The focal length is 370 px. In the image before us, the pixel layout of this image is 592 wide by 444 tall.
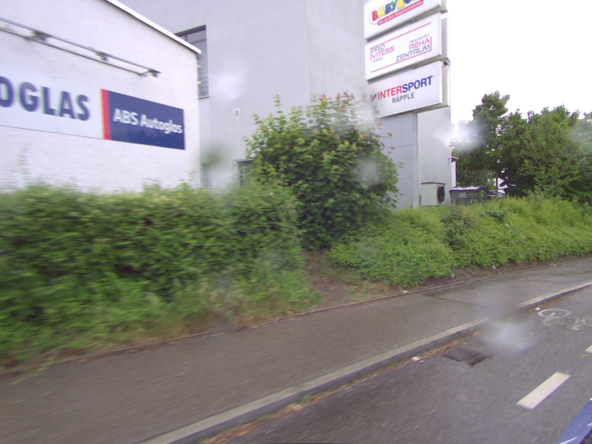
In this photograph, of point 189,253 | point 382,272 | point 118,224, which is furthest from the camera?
point 382,272

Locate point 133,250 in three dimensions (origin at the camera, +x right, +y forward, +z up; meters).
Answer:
(-1.96, 4.52, -0.33)

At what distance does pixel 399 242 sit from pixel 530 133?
16.3m

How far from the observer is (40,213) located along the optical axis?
387cm

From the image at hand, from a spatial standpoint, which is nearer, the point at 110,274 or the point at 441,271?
the point at 110,274

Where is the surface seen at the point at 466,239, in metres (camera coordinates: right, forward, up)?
(4.59, 9.73, -0.46)

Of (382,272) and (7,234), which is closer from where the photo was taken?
(7,234)

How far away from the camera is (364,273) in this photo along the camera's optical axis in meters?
7.22

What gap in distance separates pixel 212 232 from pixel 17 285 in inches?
87.2

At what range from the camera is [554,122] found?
864 inches

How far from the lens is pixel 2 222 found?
3.67m

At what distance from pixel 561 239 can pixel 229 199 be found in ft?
42.3

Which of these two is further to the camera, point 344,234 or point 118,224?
point 344,234

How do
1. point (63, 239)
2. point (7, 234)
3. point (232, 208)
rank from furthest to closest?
1. point (232, 208)
2. point (63, 239)
3. point (7, 234)

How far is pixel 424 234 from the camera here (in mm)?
8556

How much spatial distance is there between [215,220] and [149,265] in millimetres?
999

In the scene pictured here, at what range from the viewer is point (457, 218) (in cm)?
1071

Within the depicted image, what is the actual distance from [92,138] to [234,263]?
4.40 metres

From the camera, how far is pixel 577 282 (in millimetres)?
8431

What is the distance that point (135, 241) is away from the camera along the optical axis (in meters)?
4.56

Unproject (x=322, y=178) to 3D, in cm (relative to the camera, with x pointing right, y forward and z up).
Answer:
(57, 800, 90)

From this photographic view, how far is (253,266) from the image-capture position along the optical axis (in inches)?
226

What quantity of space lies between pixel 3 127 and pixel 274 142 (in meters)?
5.22
